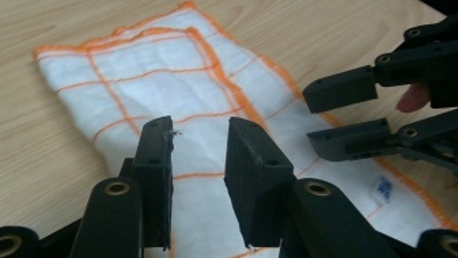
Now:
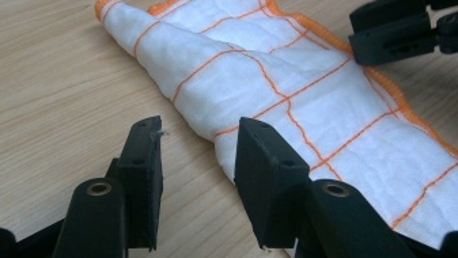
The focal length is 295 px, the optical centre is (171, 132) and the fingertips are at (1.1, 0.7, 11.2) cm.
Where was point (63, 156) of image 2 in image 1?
[22, 184]
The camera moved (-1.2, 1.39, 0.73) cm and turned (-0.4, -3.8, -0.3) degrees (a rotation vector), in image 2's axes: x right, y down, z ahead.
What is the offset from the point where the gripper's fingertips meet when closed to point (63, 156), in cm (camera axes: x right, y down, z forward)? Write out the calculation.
Same point in image 1: (22, 184)
Lens distortion: small
With the camera's turn undone = (22, 184) rotated by (0.4, 3.8, 0.3) degrees = (46, 180)
Shift in y = 180 - 156 = 24 px
Pixels from centre = 180 - 132 = 48 px
Depth = (focal length × move down - pixels from centre × move ahead) / shift = (295 × 1.39 - 48 × 0.73) / 24 = (410.05 - 35.04) / 24 = 375.01 / 24 = 15.6 cm
Right of the camera = (x - centre x) × depth / focal length = (63 - 171) × 15.6 / 295 = -5.7 cm
Down from the camera = (y - centre y) × depth / focal length = (156 - 132) × 15.6 / 295 = 1.3 cm
Offset = (right, down, depth) - fingertips = (-5.7, 1.3, 15.6) - (1.1, 0.7, 11.2) = (-6.8, 0.6, 4.4) cm
Between the fingers? no
